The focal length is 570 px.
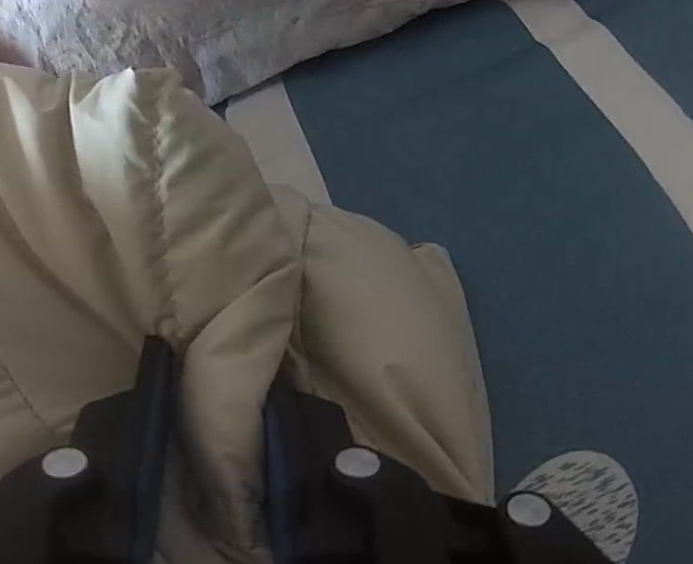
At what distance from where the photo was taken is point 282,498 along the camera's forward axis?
3.08 inches

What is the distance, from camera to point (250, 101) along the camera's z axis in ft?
0.759

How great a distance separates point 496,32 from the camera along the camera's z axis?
0.692ft

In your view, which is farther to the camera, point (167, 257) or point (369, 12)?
point (369, 12)

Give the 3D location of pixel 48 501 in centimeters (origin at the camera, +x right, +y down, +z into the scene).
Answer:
(-3.7, 3.0, 6.3)

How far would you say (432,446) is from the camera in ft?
0.344

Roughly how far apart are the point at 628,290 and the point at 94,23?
0.719ft

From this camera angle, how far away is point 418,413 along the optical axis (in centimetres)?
10.9

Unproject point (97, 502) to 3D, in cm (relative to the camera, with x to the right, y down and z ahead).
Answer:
(-3.3, 3.2, 6.9)

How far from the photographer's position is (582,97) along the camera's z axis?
0.185m

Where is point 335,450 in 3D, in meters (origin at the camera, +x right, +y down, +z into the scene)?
(-0.001, 0.026, 0.086)

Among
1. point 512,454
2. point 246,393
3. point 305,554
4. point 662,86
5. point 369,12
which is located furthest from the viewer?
point 369,12

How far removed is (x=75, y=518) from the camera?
66 millimetres

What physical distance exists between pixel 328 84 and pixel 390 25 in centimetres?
3.7

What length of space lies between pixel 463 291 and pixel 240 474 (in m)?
0.094

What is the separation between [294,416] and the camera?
9.2cm

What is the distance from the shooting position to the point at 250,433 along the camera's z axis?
95 millimetres

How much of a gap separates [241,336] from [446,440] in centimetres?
4.6

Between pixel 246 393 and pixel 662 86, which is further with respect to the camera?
pixel 662 86

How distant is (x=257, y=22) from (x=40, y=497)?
19.4 centimetres

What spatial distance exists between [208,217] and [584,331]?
106 mm

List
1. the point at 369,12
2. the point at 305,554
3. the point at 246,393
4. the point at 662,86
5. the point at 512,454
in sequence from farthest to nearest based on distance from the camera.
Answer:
1. the point at 369,12
2. the point at 662,86
3. the point at 512,454
4. the point at 246,393
5. the point at 305,554

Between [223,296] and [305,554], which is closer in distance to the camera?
[305,554]
